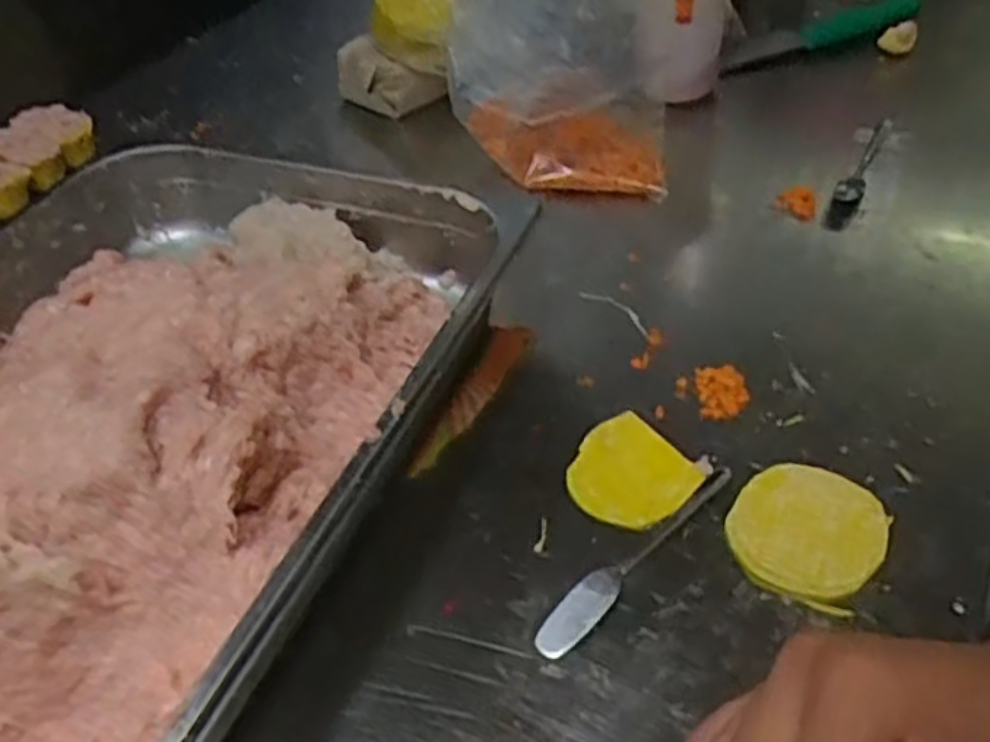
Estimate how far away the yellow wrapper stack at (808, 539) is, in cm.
44.5
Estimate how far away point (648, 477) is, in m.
0.47
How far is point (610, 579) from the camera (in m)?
0.44
